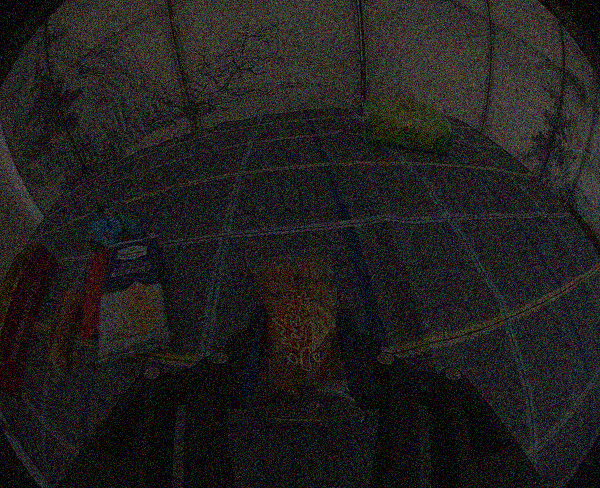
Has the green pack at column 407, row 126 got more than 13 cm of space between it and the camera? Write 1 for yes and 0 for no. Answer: 1
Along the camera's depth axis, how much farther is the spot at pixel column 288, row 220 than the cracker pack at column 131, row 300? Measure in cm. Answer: 6.8 cm
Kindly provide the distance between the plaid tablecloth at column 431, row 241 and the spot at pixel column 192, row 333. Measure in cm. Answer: 19.3 cm
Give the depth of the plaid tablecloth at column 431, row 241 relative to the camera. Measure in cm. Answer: 16.8 cm
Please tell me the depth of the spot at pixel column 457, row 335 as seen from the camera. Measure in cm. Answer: 11.4 cm
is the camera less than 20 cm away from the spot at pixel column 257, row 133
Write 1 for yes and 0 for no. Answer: 0
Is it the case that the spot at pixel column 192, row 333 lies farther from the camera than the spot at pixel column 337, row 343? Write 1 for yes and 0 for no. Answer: 1
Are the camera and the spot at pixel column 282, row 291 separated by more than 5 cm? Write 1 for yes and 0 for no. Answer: 1
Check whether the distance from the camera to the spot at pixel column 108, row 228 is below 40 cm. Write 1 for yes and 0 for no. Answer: 1
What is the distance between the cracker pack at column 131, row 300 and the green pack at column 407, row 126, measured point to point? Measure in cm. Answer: 36.3 cm
